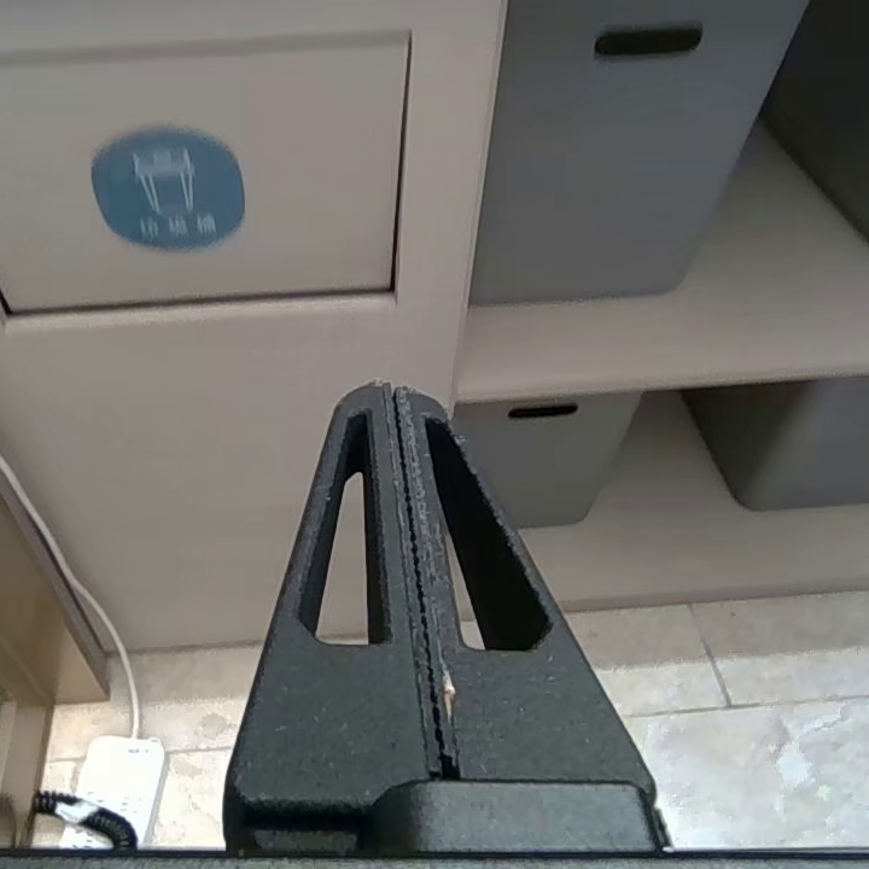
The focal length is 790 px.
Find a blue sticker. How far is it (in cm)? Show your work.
Location: (169, 191)
Edge pixels: (93, 189), (243, 189)
Span in pixels = 243 - 93 = 150 px
Physical span ≈ 9.8 cm
Depth = focal length * physical span / span in pixels = 790 * 9.8 / 150 = 51.6 cm
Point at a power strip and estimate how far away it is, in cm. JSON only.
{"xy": [121, 774], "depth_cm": 89.3}
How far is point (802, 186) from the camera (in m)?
0.885
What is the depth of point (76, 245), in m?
0.552
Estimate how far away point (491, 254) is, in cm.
71.4
